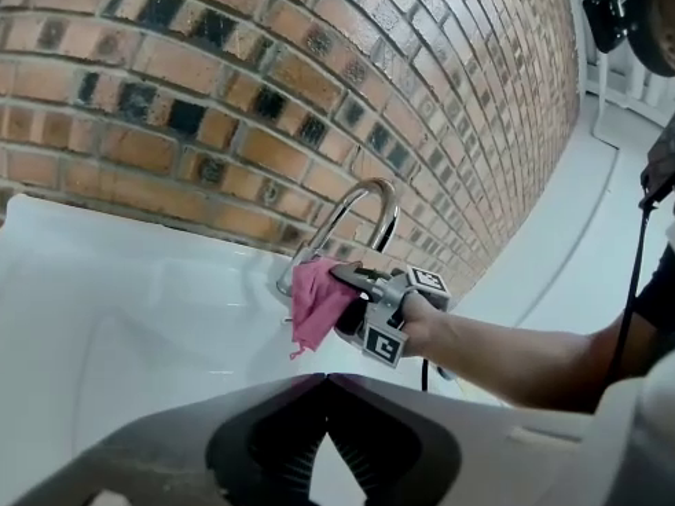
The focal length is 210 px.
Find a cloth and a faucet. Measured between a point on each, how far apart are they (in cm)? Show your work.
Cloth: at (321, 297), depth ≈ 34.1 cm
Faucet: at (378, 239), depth ≈ 22.1 cm
Gap in the image plane ≈ 10.1 cm
Depth gap = 34.1 - 22.1 = 12.0 cm
Total distance = sqrt(gap in the image plane^2 + depth gap^2) = sqrt(10.1^2 + 12.0^2) = 15.7 cm
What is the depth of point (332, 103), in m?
0.278
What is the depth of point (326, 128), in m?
0.302
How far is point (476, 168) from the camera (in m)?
0.502
